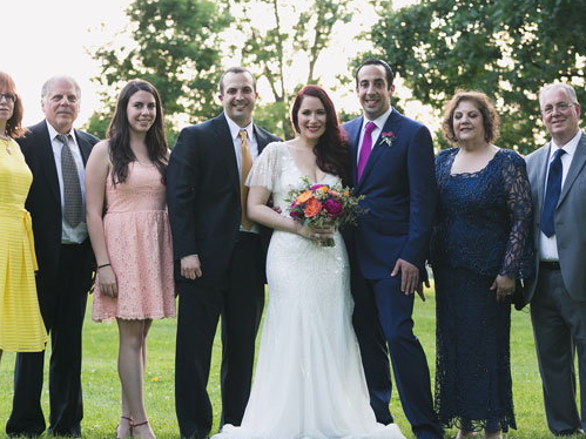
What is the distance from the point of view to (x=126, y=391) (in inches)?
269

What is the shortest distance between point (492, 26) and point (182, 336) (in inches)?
497

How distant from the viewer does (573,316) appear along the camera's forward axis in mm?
6739

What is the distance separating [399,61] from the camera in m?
19.0

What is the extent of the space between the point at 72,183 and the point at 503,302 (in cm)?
362

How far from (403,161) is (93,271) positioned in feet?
9.00

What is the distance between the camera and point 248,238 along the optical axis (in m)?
6.87

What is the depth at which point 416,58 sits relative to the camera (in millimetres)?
18894

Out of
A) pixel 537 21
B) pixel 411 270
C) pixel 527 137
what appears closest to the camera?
pixel 411 270

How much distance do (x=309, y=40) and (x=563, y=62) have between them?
13697mm

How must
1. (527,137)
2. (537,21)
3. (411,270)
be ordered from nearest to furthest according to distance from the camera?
(411,270)
(537,21)
(527,137)

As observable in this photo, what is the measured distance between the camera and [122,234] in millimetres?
6732

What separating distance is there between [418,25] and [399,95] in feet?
17.5

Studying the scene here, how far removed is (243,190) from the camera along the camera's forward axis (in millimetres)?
6880

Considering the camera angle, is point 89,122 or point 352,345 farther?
point 89,122

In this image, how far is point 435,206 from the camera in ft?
21.4

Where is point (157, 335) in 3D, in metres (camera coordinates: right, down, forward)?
(-2.58, 2.21, 16.38)

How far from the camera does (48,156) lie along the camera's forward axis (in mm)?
6956

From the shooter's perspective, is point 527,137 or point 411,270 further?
point 527,137

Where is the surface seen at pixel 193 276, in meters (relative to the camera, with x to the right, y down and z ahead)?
(-0.77, 0.44, 6.60)

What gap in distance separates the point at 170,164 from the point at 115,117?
25.4 inches

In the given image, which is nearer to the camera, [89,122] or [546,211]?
[546,211]

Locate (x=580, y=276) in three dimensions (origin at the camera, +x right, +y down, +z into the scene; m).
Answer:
(2.25, 0.44, 6.64)
